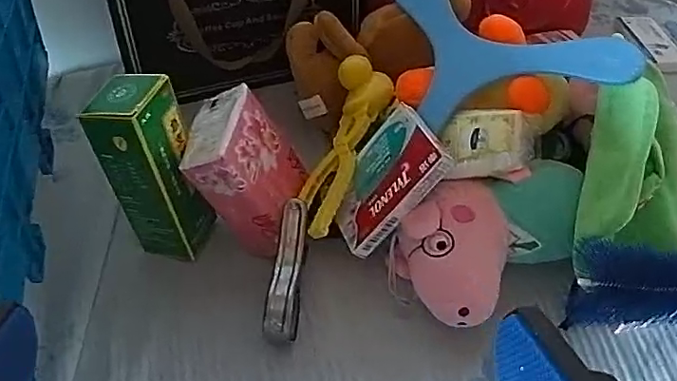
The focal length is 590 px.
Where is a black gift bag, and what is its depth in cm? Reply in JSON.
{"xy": [235, 5], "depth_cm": 58.0}
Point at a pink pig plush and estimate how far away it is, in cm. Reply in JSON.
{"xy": [458, 252], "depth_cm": 40.4}
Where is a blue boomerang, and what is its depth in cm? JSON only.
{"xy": [500, 62], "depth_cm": 44.1}
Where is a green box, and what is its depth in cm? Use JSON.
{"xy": [149, 166], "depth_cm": 42.6}
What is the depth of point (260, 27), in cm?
60.2
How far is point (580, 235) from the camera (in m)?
0.376
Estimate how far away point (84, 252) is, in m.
0.517
